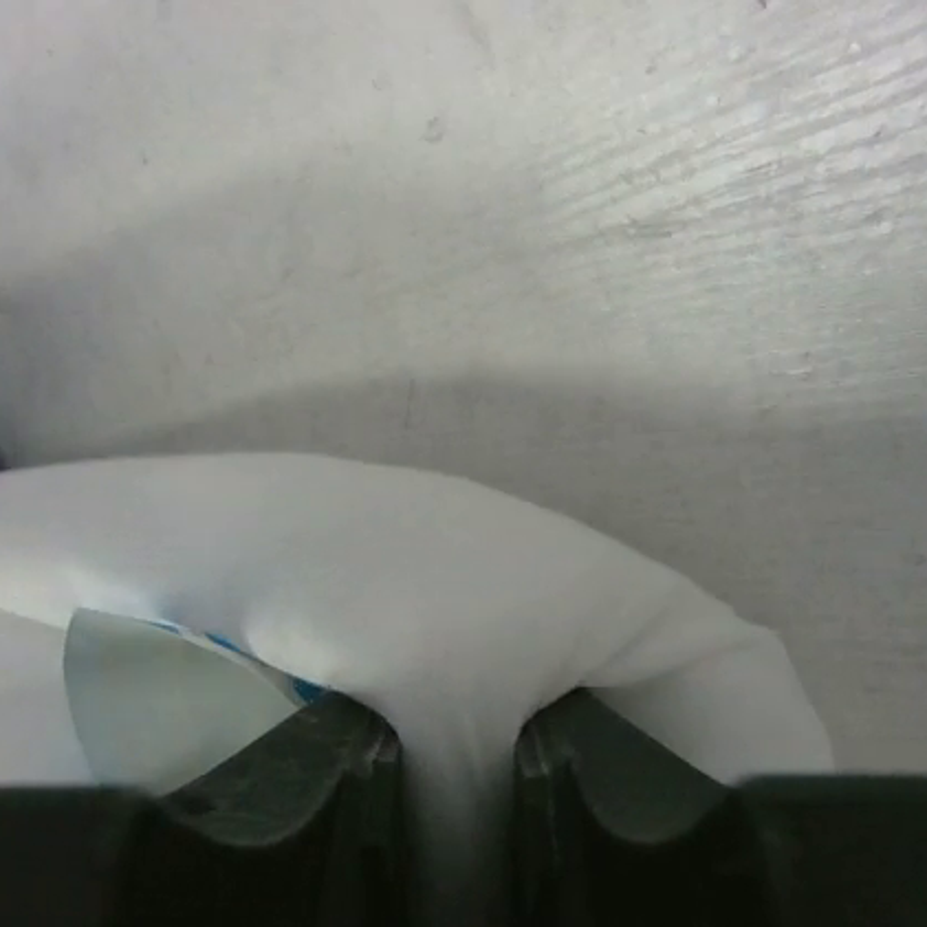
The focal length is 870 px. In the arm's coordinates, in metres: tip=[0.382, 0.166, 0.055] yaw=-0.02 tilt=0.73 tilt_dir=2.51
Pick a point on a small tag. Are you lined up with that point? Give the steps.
Small tag: at (150, 694)
Going straight down, the gripper lands at: (587, 527)
Gap right in the image ≈ -0.052 m
Gap up in the image ≈ -0.021 m
Image right, in the arm's axes = (cos(yaw), sin(yaw)) = (cos(-0.02), sin(-0.02)) = (1.000, -0.020)
Image up, in the arm's axes = (-sin(yaw), cos(yaw)) = (0.020, 1.000)
Move = gap right * image right + gap up * image up = -0.052 * (1.000, -0.020) + (-0.021) * (0.020, 1.000) = (-0.052, -0.020) m
Goal = tip + move = (0.382, 0.166) + (-0.052, -0.020) = (0.330, 0.146) m
Distance to move = sqrt((-0.052)^2 + (-0.020)^2) = 0.056 m
Lined up (within 0.02 m)? 0.056 >= 0.02, so no
